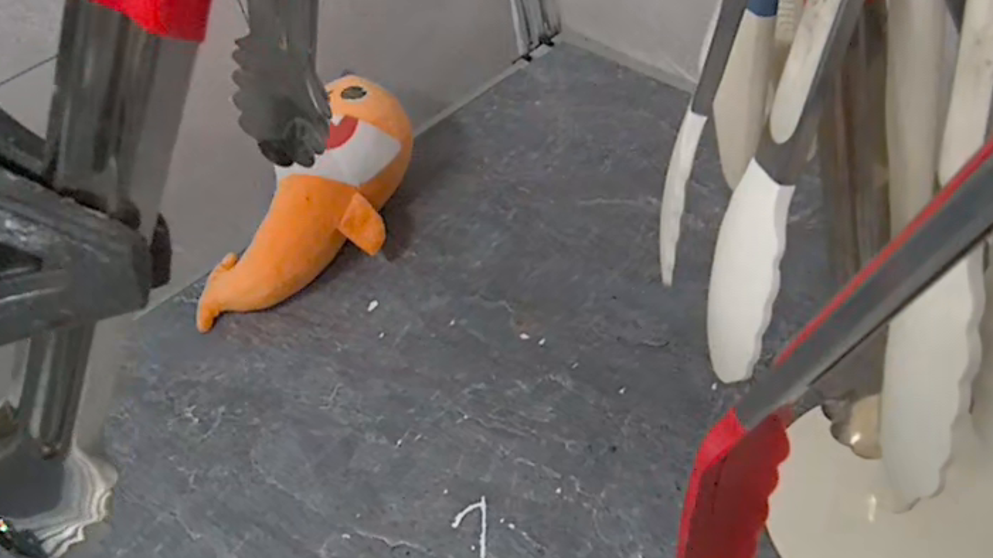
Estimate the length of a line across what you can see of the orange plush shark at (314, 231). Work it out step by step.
Actual size ≈ 18.0 cm
Edge pixels: (267, 306), (398, 102)
Size in the image = sqrt((398 - 267)^2 + (306 - 102)^2) = 242 px
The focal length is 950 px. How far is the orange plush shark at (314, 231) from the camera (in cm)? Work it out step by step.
Depth = focal length * actual size / size in the image = 950 * 18.0 / 242 = 70.7 cm
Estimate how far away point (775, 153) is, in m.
0.300
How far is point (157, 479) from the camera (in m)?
0.638
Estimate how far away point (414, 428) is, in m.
0.620
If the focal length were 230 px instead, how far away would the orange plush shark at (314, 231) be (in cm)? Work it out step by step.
Depth = focal length * actual size / size in the image = 230 * 18.0 / 242 = 17.1 cm
